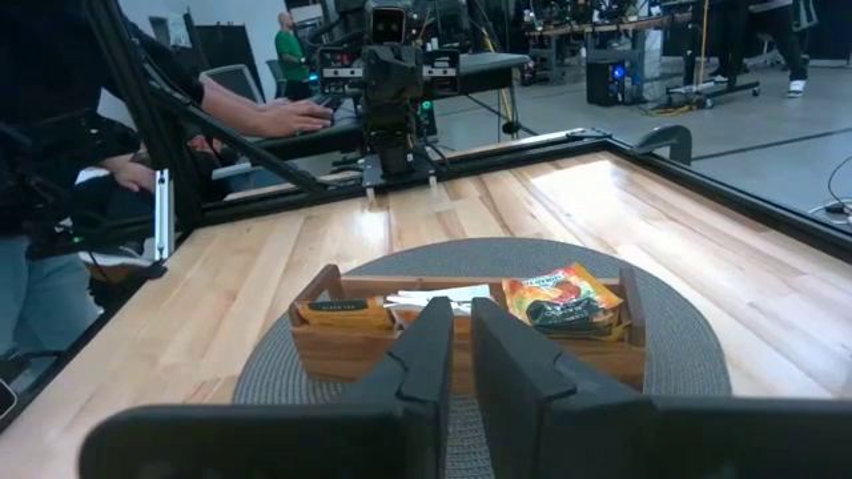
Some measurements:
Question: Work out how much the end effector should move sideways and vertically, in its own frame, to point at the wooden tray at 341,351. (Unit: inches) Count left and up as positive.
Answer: [2.8, -5.2]

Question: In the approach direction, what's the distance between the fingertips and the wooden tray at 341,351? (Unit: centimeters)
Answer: 17.2

